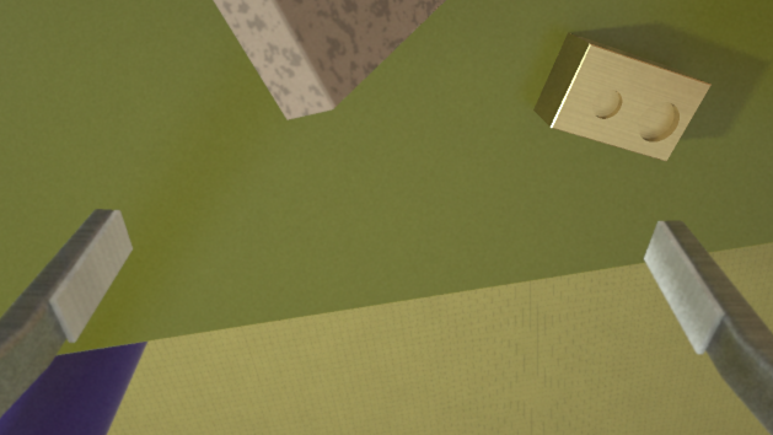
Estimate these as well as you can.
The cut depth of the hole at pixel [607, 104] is 0.3 cm.
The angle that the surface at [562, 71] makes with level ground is 90°.
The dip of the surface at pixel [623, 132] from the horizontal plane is 0°.
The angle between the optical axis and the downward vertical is 30°.
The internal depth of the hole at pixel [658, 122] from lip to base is 0.4 cm.
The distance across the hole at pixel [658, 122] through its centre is 2.0 cm.
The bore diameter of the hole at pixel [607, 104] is 1.4 cm.
